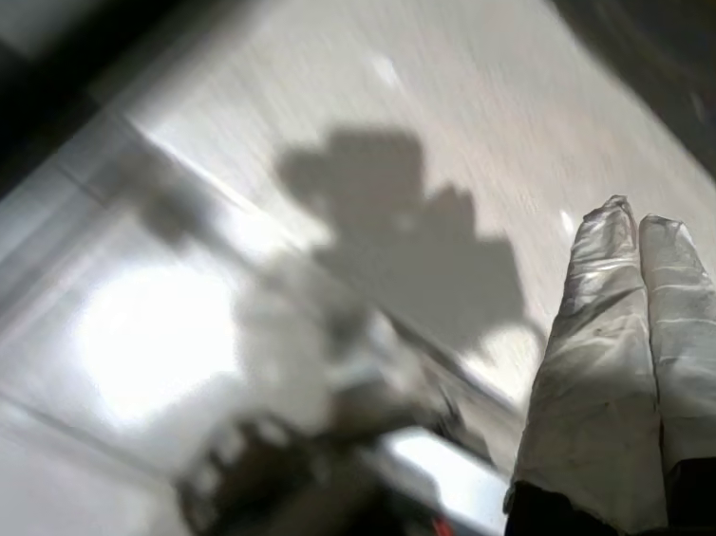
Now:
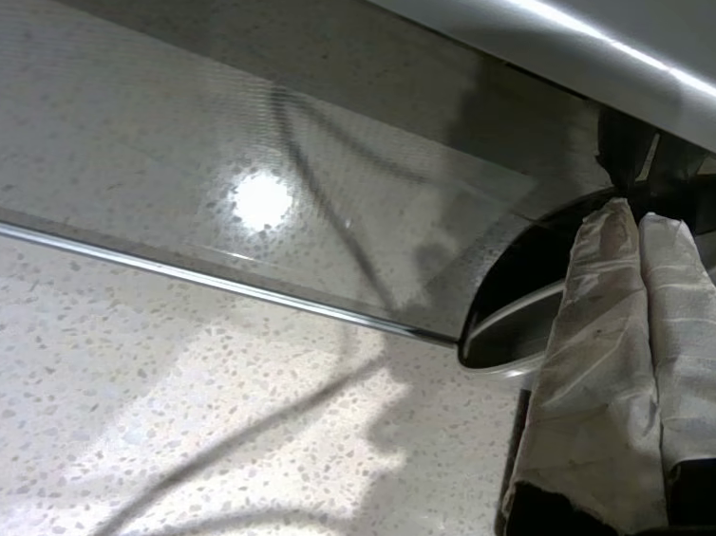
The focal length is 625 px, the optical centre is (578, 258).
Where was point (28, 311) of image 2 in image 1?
[542, 112]
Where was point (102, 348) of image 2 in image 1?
[566, 153]
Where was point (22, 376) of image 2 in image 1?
[528, 148]
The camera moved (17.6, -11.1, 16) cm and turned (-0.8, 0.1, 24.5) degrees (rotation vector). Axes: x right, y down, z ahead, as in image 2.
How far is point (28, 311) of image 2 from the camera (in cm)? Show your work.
In image 1: (542, 112)
Lens distortion: small
With the camera's turn undone = (542, 112) rotated by (0.8, -0.1, -24.5) degrees = (481, 131)
Parallax in x = 481 − 28 = 453 px
Pixels from centre = 481 − 578 = -97 px
Depth = (focal length × move right − pixels from centre × move ahead) / parallax = (625 × 17.6 − (-97) × 16) / 453 = (11000 − (-1552)) / 453 = 12552 / 453 = 27.7 cm
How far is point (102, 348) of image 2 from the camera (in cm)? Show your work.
In image 1: (566, 153)
Lens distortion: small
With the camera's turn undone = (566, 153) rotated by (0.8, -0.1, -24.5) degrees = (521, 159)
Parallax in x = 521 − 102 = 419 px
Pixels from centre = 521 − 578 = -57 px
Depth = (focal length × move right − pixels from centre × move ahead) / parallax = (625 × 17.6 − (-57) × 16) / 419 = (11000 − (-912)) / 419 = 11912 / 419 = 28.4 cm
